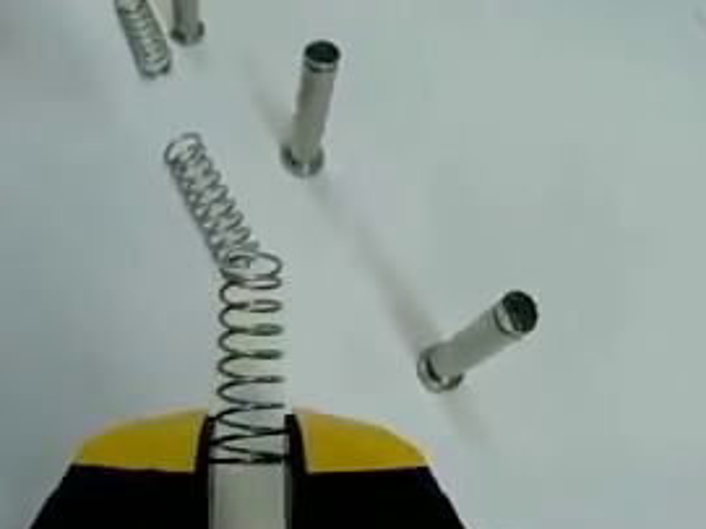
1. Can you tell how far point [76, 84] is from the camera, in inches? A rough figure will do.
8 in
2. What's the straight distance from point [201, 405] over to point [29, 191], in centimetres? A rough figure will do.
11 cm
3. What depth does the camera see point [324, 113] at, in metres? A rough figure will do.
0.18 m
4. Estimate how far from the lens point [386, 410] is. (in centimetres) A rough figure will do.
18 cm
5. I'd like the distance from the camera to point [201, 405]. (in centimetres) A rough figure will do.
17 cm
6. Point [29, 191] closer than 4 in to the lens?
no
